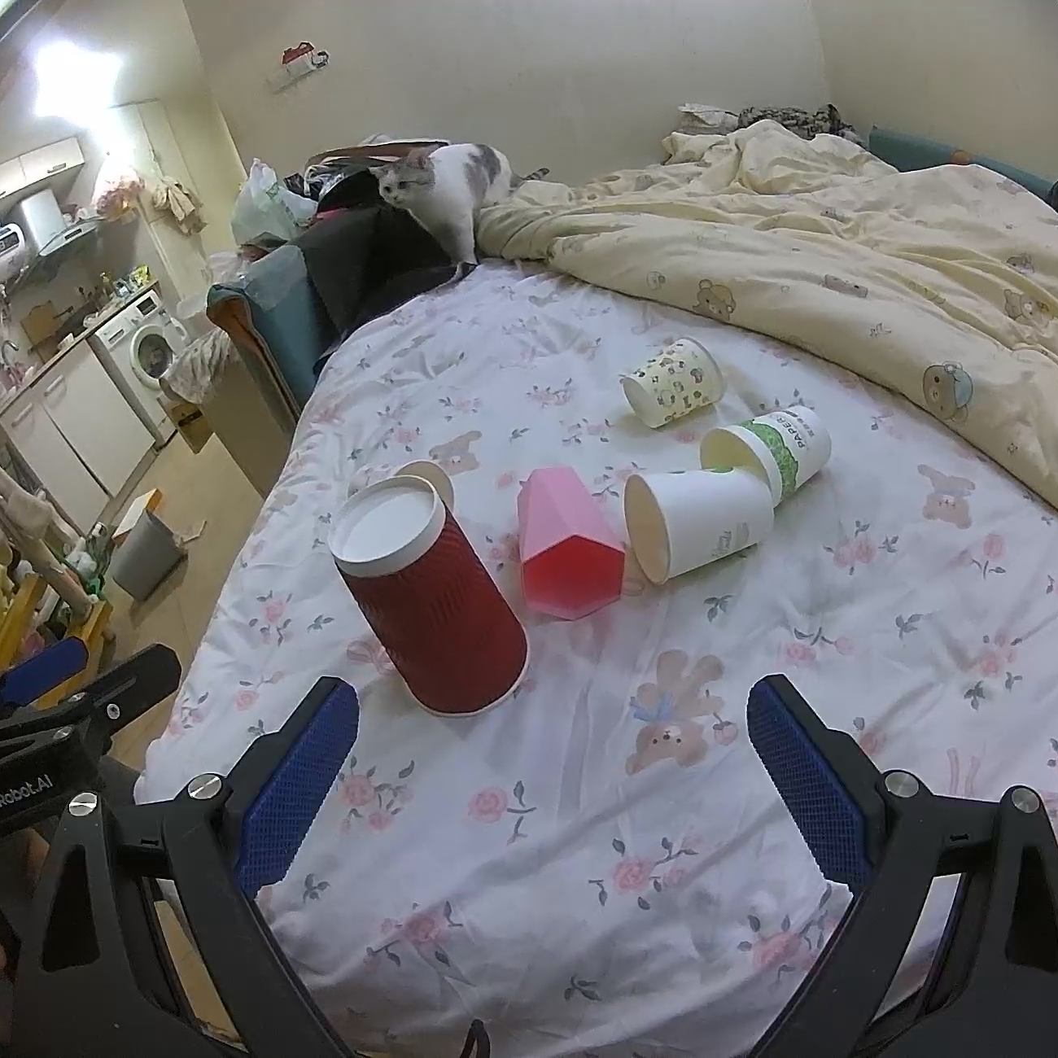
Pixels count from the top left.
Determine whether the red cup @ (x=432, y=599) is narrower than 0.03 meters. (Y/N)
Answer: N
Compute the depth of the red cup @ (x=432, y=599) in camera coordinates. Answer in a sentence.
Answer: Measured from the camera, the red cup @ (x=432, y=599) is 0.234 meters away.
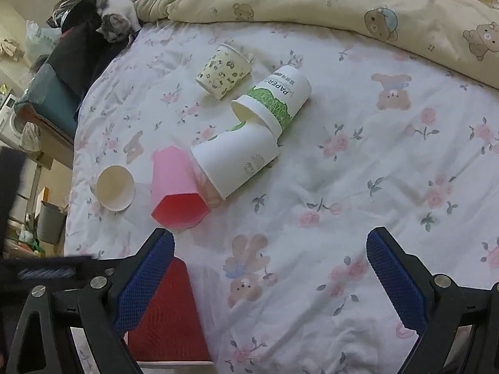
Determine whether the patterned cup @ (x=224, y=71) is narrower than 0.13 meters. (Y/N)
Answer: Y
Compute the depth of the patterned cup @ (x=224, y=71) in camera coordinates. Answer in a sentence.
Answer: Measured from the camera, the patterned cup @ (x=224, y=71) is 0.356 meters away.
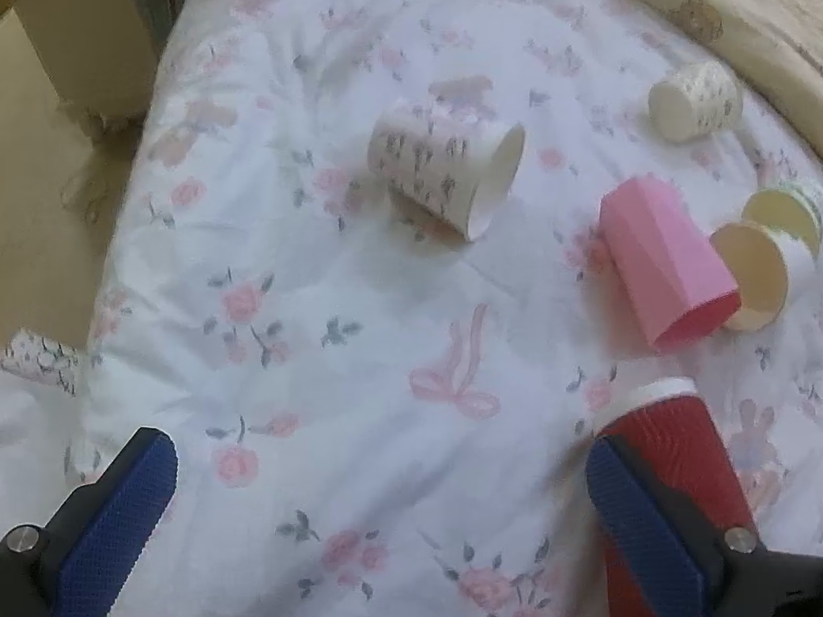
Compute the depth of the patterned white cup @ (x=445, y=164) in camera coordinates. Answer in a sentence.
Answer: Measured from the camera, the patterned white cup @ (x=445, y=164) is 0.243 meters away.
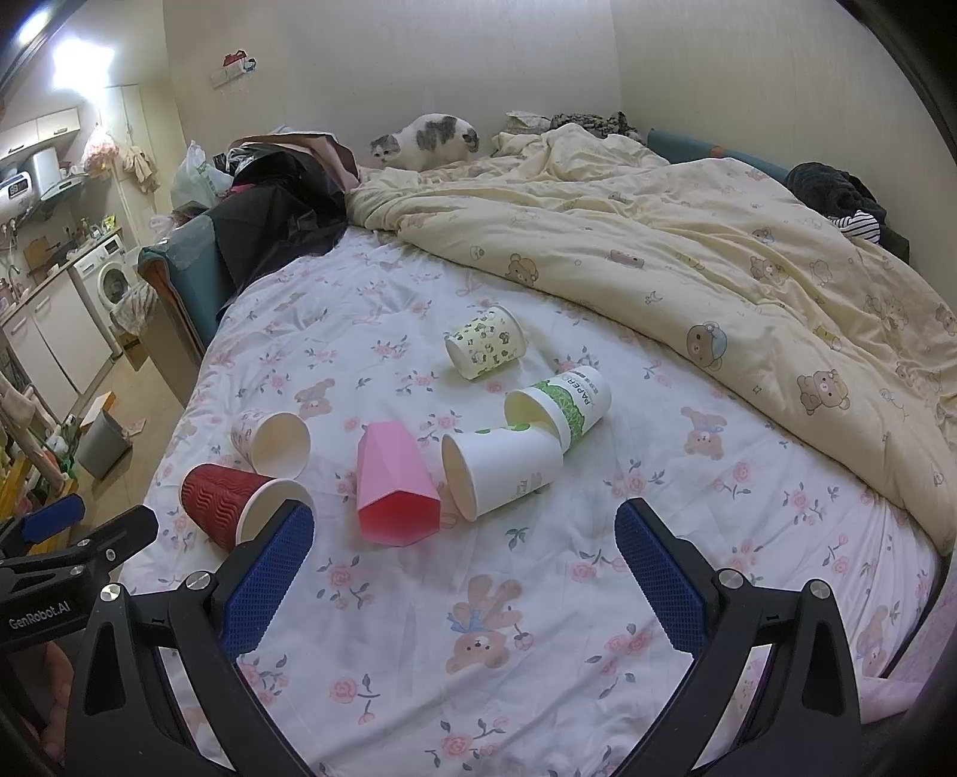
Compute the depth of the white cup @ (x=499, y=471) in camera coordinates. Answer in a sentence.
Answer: Measured from the camera, the white cup @ (x=499, y=471) is 0.259 meters away.
